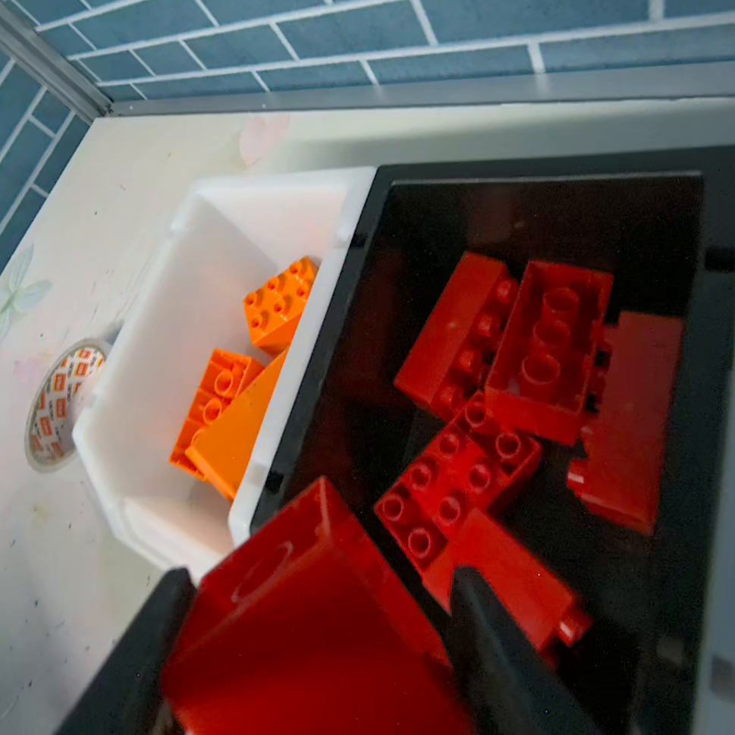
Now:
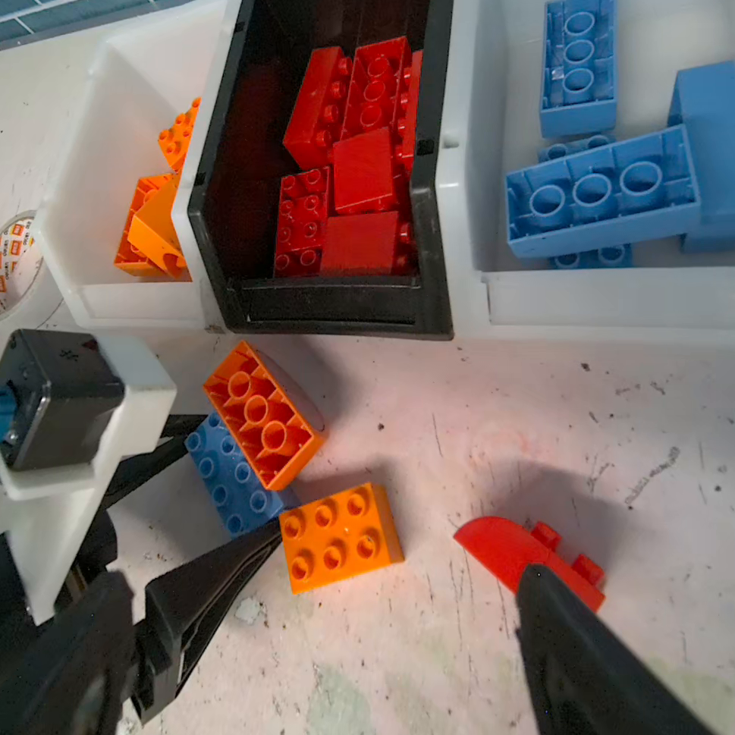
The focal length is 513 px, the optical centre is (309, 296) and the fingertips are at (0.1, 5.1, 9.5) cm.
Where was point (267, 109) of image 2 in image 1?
[383, 334]
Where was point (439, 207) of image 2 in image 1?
out of view
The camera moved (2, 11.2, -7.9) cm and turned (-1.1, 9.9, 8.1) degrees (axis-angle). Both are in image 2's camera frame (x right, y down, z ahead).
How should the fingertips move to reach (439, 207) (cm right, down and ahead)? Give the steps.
Same point in image 1: out of view, so can't triangulate
Depth: about 19.6 cm
Right of the camera: about 5.0 cm
Down from the camera: about -3.2 cm
Offset = (right, down, depth) - fingertips = (5.0, -3.2, 19.6) - (0.1, 5.1, 9.5) = (4.9, -8.3, 10.1) cm
Between the fingers? no
